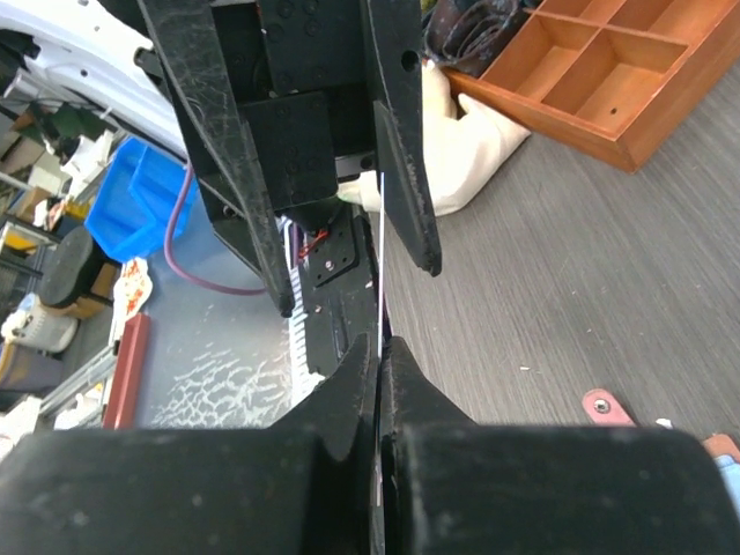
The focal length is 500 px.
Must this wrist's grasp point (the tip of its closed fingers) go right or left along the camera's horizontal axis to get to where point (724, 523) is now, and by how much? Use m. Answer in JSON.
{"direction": "right", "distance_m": 0.019}

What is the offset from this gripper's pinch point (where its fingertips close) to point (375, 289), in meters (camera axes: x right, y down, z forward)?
(0.004, -0.007, 0.386)

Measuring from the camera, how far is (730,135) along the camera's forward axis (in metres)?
0.358

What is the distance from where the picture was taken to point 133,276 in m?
0.959

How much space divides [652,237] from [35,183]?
406.9cm

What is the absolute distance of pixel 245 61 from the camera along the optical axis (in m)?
0.204

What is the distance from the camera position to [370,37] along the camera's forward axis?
187mm

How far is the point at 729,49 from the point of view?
0.368 meters

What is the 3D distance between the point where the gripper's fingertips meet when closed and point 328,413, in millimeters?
65

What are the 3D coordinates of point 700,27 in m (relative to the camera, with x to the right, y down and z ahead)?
(0.275, -0.209, 0.405)

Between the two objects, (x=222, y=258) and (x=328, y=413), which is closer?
(x=328, y=413)

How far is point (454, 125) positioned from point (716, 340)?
296 millimetres

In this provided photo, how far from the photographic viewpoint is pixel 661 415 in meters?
0.315

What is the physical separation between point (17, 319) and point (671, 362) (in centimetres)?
343.4

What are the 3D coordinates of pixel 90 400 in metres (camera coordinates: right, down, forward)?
(-0.477, 0.211, 0.864)

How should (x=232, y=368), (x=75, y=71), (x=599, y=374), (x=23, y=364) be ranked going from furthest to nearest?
(x=23, y=364), (x=232, y=368), (x=75, y=71), (x=599, y=374)

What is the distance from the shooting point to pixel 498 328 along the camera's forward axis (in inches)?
16.57

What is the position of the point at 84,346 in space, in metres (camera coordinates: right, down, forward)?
(-1.667, 0.405, 2.968)

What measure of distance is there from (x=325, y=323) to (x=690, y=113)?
396 mm

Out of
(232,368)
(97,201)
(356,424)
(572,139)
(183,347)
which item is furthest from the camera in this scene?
(97,201)

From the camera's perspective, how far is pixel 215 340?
2.289 feet

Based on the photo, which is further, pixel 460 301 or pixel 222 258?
pixel 222 258

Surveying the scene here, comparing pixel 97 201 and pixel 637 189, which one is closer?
pixel 637 189

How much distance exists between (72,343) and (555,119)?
3.398 metres

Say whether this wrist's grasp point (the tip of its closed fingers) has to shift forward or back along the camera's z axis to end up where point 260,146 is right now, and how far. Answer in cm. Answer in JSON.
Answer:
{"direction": "forward", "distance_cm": 6.5}

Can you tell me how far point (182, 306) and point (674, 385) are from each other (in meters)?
0.696

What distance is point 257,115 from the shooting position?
0.680ft
